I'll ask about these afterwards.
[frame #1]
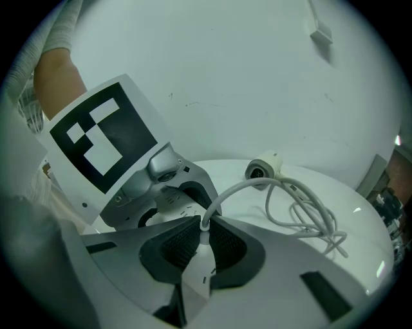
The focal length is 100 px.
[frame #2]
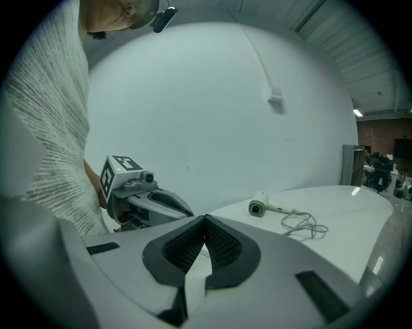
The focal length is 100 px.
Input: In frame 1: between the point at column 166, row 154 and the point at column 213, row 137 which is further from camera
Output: point at column 213, row 137
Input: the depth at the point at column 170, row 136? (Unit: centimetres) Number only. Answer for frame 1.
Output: 9.2
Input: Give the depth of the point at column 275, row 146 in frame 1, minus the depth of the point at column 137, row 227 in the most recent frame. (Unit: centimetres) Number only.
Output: 19.6
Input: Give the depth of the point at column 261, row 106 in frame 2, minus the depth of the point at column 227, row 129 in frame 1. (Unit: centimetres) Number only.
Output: 11.1
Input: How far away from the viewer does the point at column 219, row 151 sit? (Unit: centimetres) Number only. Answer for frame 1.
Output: 36.8
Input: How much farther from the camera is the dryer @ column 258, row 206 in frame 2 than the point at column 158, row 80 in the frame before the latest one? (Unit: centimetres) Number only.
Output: 8.9
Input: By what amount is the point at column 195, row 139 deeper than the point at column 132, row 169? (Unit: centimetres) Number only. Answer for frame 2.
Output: 29.6
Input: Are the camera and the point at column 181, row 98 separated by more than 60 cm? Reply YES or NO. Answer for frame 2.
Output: NO.
